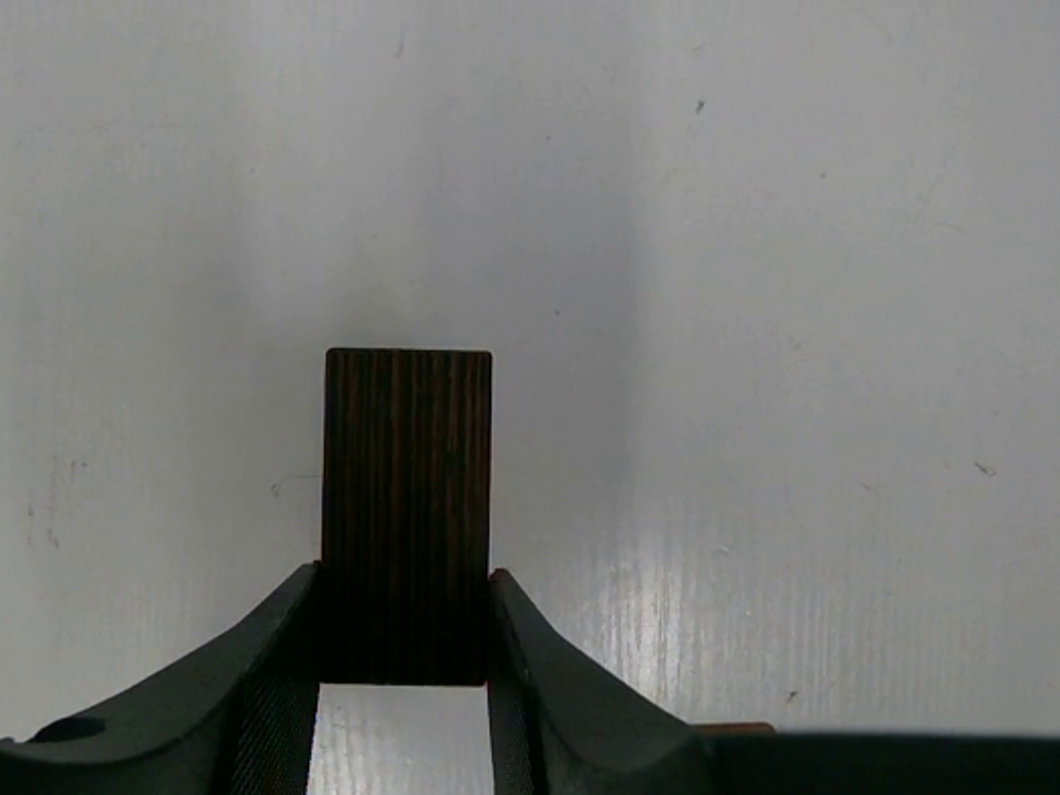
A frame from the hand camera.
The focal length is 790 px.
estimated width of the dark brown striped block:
29 mm
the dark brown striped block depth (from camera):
140 mm
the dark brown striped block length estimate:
58 mm
